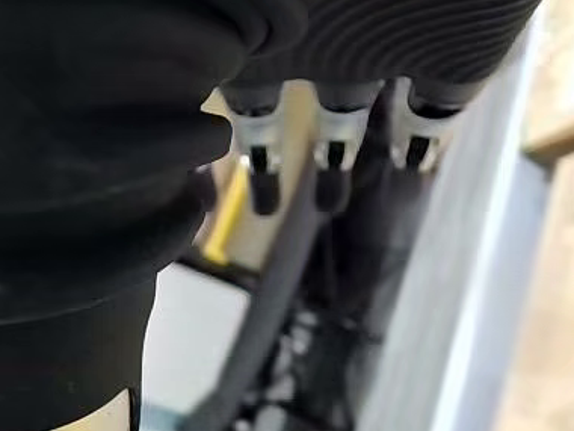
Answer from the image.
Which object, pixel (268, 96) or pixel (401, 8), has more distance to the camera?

Comparing pixel (268, 96) with pixel (401, 8), the object at greater depth is pixel (268, 96).

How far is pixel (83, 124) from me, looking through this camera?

The distance from the camera to pixel (83, 124) is 54 mm.

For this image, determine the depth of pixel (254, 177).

The estimated depth of pixel (254, 177) from the camera is 151 mm.

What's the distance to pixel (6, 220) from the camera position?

Pixel (6, 220) has a depth from the camera of 56 mm.

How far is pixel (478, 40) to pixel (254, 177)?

The distance from pixel (478, 40) to pixel (254, 177) is 80 mm.

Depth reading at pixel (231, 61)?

The picture puts pixel (231, 61) at a depth of 67 mm.

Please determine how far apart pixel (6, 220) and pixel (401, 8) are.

distance from pixel (6, 220) to pixel (401, 8) is roughly 69 mm

